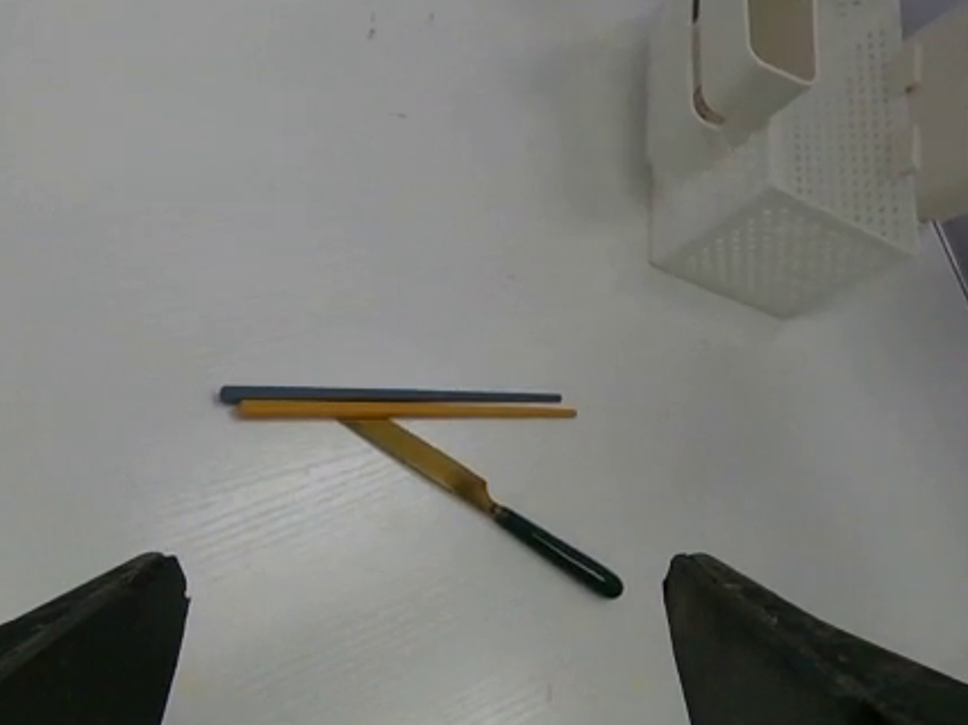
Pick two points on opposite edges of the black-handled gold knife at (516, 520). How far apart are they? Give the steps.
Physical span ~ 16.4 cm
Edge pixels: (366, 421), (622, 590)
Apparent span = sqrt((622 - 366)**2 + (590 - 421)**2) = 307 px
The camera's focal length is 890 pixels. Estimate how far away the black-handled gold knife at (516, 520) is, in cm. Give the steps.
Distance from the camera = focal length * physical span / apparent span = 890 * 16.4 / 307 = 47.5 cm
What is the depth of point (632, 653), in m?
0.476
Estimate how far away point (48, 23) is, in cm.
40.7
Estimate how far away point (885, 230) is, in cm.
52.9
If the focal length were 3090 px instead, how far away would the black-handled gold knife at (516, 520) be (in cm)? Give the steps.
Distance from the camera = focal length * physical span / apparent span = 3090 * 16.4 / 307 = 165.1 cm
